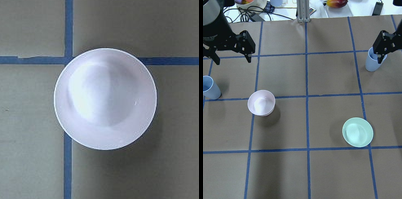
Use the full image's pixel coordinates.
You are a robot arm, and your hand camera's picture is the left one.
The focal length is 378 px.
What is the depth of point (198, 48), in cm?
46.9
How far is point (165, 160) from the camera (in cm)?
48.7
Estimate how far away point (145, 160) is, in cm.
48.7
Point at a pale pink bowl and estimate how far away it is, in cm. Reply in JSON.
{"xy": [106, 99], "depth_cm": 47.3}
